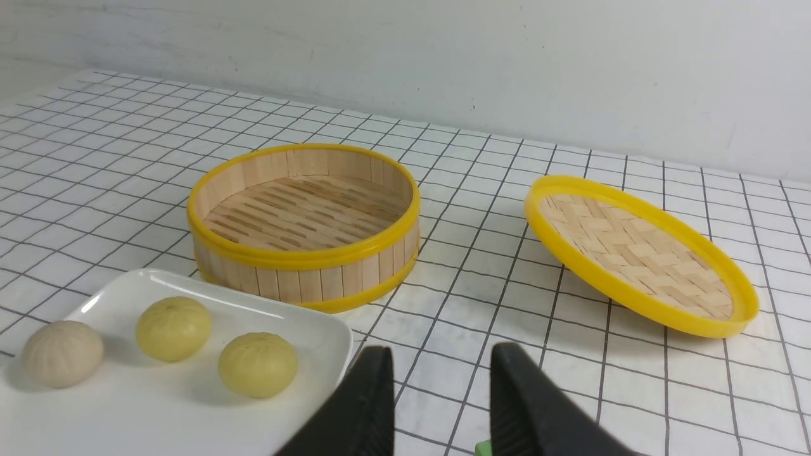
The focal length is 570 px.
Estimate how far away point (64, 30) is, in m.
1.048
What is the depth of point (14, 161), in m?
0.754
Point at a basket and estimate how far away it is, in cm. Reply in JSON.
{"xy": [302, 211], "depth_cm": 60.7}
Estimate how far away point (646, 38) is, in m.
0.715
